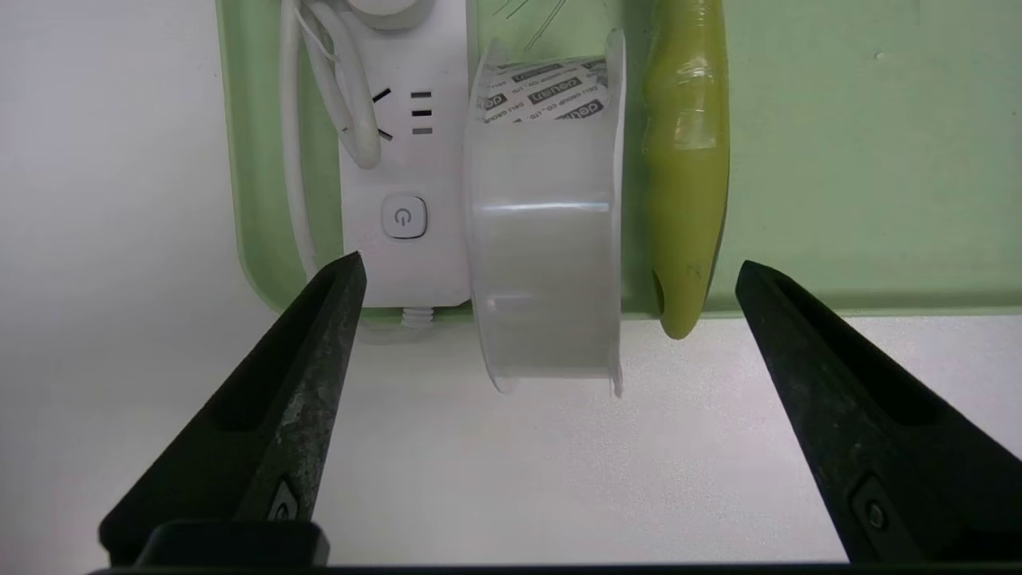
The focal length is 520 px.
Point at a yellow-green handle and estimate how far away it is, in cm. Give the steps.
Position in the image: (687, 148)
Edge pixels: (649, 169), (728, 169)
Size in the image = 728 - 649 = 79 px
Real size ≈ 2.6 cm
Depth = focal length * real size / size in the image = 520 * 2.6 / 79 = 17.1 cm
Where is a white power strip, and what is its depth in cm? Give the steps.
Position in the image: (402, 214)
Edge pixels: (404, 31), (405, 307)
Size in the image = sqrt((405 - 404)^2 + (307 - 31)^2) = 276 px
Real size ≈ 9.7 cm
Depth = focal length * real size / size in the image = 520 * 9.7 / 276 = 18.3 cm
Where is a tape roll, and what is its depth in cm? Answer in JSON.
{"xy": [544, 126], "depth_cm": 12.1}
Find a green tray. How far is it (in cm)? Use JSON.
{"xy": [874, 206], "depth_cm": 19.6}
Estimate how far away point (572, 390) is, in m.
0.22
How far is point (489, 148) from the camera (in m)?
0.12
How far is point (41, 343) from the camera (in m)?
0.26
